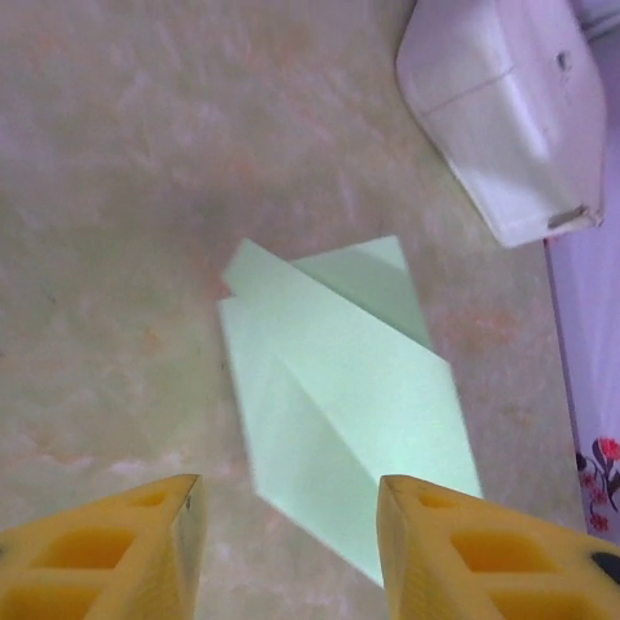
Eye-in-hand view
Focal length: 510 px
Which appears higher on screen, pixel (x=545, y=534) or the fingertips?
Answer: The fingertips
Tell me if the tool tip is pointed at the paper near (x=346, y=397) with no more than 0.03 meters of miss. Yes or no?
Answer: No
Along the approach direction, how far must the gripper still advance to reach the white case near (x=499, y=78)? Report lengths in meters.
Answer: 0.384 meters
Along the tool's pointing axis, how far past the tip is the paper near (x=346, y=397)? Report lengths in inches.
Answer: 3.8 inches
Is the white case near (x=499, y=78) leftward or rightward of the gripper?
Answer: Right
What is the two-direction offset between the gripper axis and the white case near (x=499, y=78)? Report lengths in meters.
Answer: Right by 0.165 meters, up by 0.037 meters
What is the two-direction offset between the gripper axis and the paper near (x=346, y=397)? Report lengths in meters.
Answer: Right by 0.022 meters, down by 0.061 meters
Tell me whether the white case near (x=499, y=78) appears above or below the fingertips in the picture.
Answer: Above
